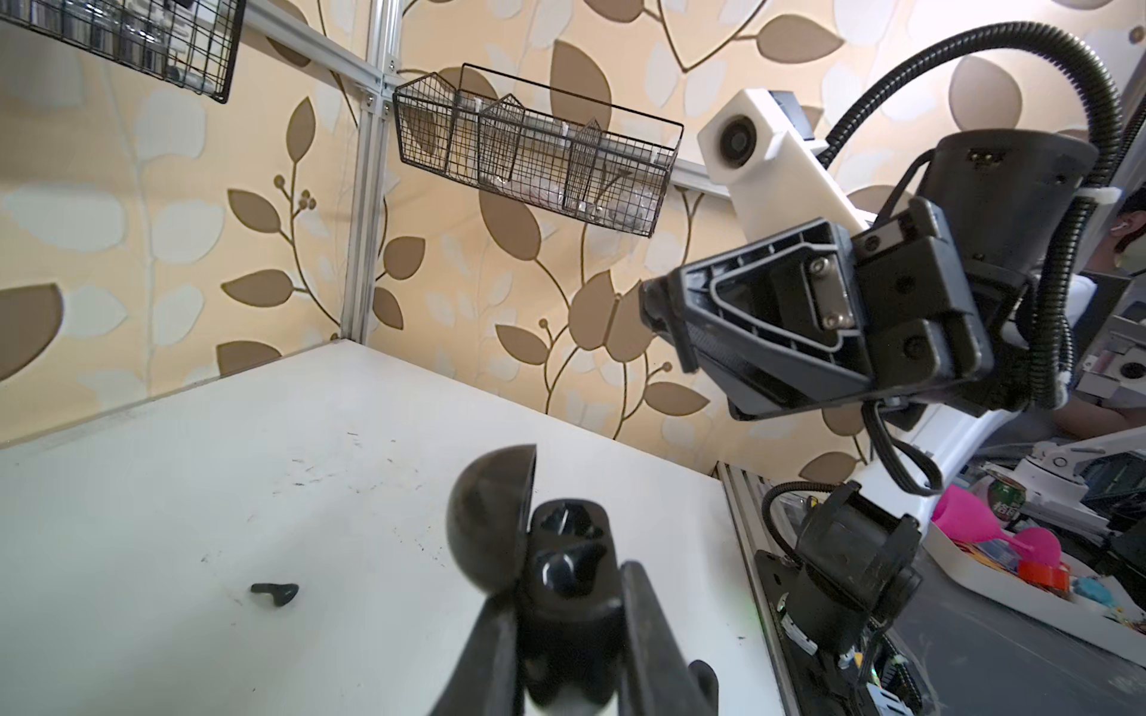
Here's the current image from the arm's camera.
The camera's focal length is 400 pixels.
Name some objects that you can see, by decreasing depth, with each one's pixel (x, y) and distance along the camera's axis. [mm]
1. green can: [1006, 496], 681 mm
2. pink plastic toy: [960, 515], 637 mm
3. black wire basket: [607, 164], 587 mm

